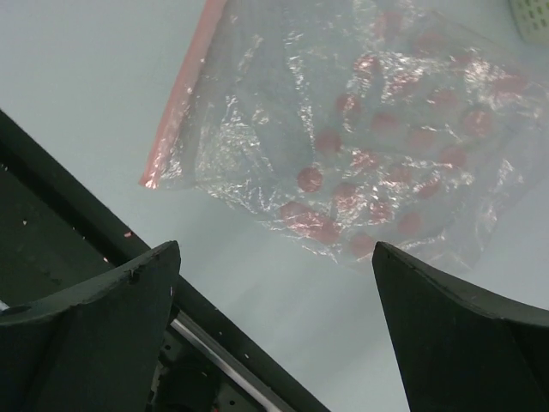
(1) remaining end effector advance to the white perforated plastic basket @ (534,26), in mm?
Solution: ~241 millimeters.
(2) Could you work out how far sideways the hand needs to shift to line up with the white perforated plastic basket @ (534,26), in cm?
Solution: Right by 23.6 centimeters.
